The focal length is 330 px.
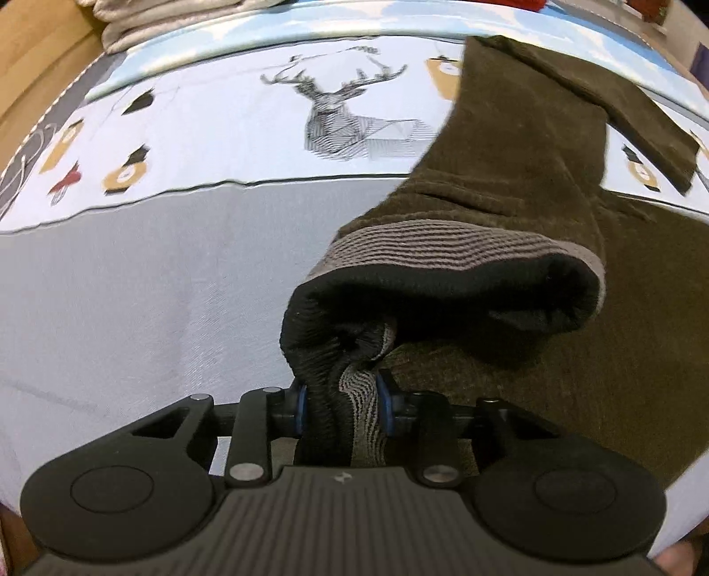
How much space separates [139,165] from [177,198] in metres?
0.099

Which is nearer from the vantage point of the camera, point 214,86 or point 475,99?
point 475,99

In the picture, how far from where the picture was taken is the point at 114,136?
330 mm

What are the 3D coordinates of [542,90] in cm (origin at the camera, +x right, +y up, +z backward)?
(25.3, 26.8, -31.1)

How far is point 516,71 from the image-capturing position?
0.328 m

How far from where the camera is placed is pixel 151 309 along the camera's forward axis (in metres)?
0.221

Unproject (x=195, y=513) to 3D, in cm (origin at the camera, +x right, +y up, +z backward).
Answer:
(-2.7, -3.9, -4.5)

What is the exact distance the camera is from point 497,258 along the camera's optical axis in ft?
0.389

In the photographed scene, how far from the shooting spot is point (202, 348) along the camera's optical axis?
20.7cm

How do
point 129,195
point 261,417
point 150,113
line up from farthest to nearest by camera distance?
point 150,113
point 129,195
point 261,417

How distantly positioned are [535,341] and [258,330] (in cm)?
17.4

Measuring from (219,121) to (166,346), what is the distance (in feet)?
0.835

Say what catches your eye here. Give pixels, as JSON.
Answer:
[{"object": "pants", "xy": [523, 177]}]

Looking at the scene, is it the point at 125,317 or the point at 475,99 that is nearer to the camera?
the point at 125,317

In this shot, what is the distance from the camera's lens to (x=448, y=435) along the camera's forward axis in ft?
0.248

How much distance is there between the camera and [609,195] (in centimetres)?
23.8

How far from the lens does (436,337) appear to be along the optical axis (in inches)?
6.86

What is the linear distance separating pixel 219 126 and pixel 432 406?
0.348m
